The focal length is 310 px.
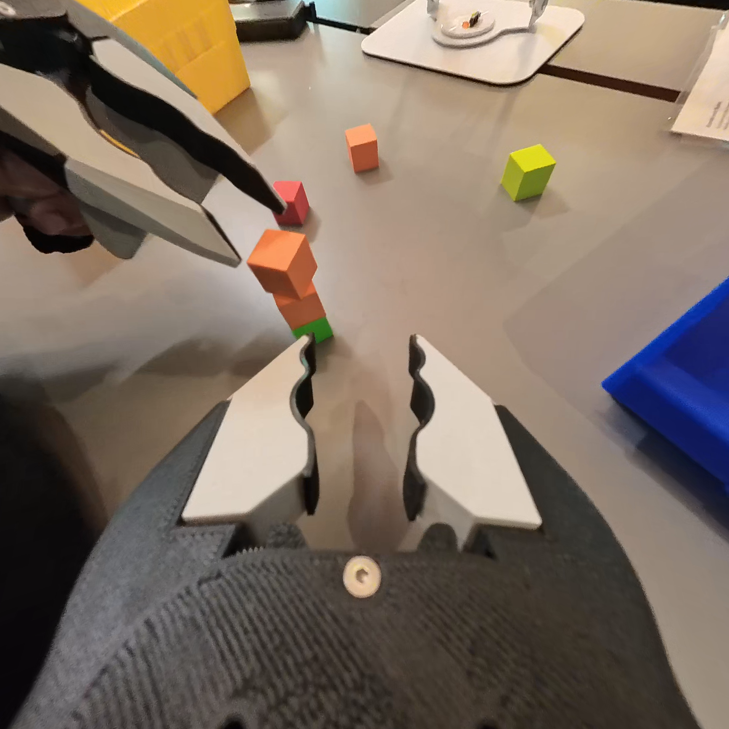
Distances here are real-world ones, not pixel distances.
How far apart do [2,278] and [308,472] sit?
0.428m

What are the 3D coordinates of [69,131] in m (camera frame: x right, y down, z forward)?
(-0.110, -0.087, 0.114)

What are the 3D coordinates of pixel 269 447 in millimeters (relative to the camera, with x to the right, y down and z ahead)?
(-24, 21, 77)

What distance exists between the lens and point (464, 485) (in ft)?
0.226

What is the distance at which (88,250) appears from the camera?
302mm

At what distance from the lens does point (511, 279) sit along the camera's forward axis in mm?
225

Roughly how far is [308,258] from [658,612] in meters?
0.240

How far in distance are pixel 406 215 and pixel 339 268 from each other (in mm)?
77

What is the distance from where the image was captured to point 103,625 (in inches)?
1.87

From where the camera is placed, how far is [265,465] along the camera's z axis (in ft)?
0.238

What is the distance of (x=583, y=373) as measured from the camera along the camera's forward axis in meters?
0.190

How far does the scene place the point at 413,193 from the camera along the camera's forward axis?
0.276 m

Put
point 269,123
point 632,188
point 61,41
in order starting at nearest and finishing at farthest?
point 61,41
point 632,188
point 269,123

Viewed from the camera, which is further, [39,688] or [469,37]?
[469,37]

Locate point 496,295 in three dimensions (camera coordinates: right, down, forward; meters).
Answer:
(0.095, -0.050, 0.222)

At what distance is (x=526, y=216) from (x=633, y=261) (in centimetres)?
8.2

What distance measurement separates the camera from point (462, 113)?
315 millimetres

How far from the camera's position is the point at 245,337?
236 millimetres

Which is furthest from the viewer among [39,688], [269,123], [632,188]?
[269,123]

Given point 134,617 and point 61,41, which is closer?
point 134,617

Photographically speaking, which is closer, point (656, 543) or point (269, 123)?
point (656, 543)

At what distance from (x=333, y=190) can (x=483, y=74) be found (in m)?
0.220

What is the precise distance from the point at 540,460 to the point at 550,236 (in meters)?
0.226
